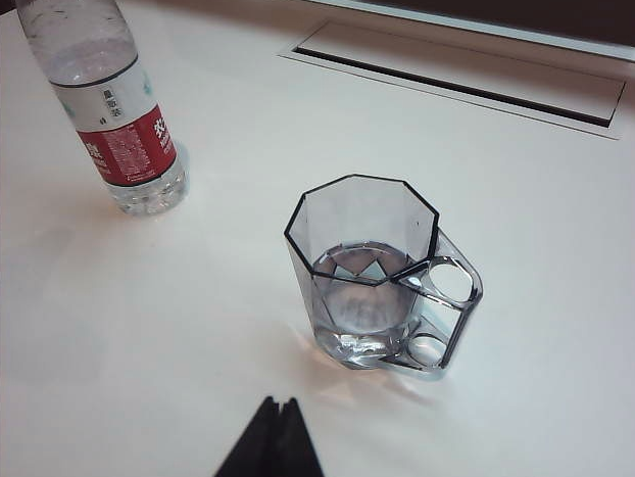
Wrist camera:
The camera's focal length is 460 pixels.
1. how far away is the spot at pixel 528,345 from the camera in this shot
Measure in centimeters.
30.0 cm, roughly.
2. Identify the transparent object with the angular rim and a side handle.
It is a clear mug with an octagonal rim.
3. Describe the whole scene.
A clear mug holding some clear liquid stands on a white surface, with a clear bottle with a red and white label to its upper left. A rectangular panel with a dark slot is set into the surface near the top, and the dark tip of a gripper shows at the bottom edge.
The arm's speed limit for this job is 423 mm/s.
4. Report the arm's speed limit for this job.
The arm's speed limit is 423 mm/s.
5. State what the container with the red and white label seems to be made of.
It seems to be made of clear plastic.
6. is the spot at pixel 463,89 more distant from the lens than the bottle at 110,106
Yes.
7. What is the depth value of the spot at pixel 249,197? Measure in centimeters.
It's roughly 41.8 cm from the lens.
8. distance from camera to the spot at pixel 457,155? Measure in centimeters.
Maybe 43.5 cm.
